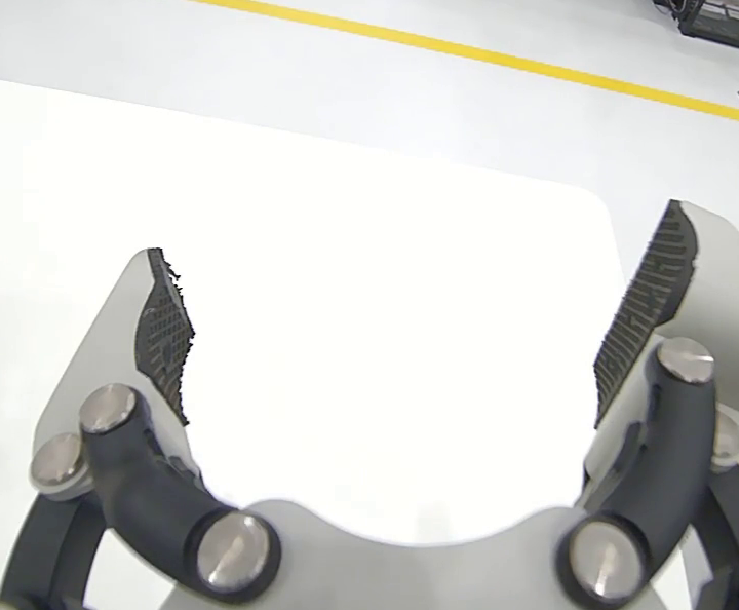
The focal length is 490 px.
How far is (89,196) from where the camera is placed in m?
0.415

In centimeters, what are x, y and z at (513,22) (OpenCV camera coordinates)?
(60.3, -120.3, 192.6)

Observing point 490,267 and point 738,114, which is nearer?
point 490,267

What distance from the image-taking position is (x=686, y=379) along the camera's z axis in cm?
7.5

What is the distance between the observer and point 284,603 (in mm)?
63

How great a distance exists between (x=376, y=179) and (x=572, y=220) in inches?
7.21

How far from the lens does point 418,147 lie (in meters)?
1.453

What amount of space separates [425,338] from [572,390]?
10.9cm

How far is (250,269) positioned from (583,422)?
26.0cm

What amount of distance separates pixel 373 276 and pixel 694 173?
1.582 m

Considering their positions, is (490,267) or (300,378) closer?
(300,378)

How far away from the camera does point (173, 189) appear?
1.387ft

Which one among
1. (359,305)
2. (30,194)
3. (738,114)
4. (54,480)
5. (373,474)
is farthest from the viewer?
(738,114)

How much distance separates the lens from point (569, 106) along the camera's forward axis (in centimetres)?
161.9

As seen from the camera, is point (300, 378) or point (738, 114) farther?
point (738, 114)

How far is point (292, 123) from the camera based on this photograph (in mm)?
1478

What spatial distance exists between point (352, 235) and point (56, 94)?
0.322m

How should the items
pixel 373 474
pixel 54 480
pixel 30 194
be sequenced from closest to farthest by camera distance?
1. pixel 54 480
2. pixel 373 474
3. pixel 30 194

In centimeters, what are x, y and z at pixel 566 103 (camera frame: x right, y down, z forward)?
(69.6, -70.9, 163.2)

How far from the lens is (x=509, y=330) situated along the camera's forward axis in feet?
1.203

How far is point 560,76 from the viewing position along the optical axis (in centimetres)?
171.5

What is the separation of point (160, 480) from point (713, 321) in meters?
0.091

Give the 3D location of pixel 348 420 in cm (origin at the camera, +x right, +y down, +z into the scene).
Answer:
(-1.3, 7.2, 32.8)
